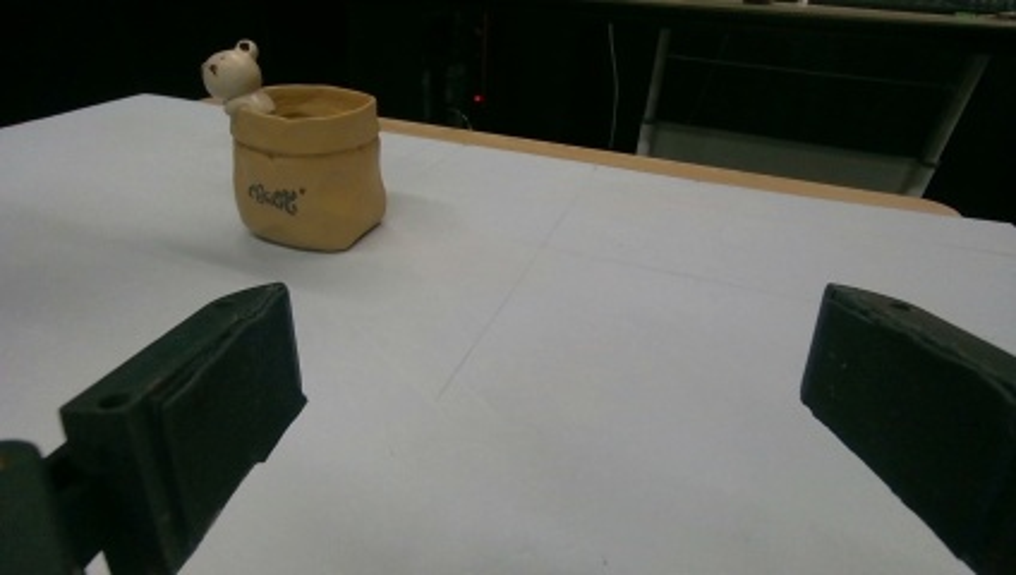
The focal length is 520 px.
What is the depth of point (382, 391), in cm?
20.7
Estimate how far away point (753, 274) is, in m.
0.291
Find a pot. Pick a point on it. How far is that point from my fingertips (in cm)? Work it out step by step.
Where the fingertips would meet: pixel (548, 317), depth ≈ 11.2 cm
Pot: pixel (310, 166), depth ≈ 26.7 cm
Ahead = object depth − fingertip depth = 26.7 − 11.2 = 15.5 cm
Right of the fingertips ≈ -11.0 cm
Down from the fingertips ≈ -6.9 cm
Straight-line distance = √(ahead² + right² + down²) = √(15.5² + (-11.0)² + (-6.9)²) = 20.2 cm
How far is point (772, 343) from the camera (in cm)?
23.9
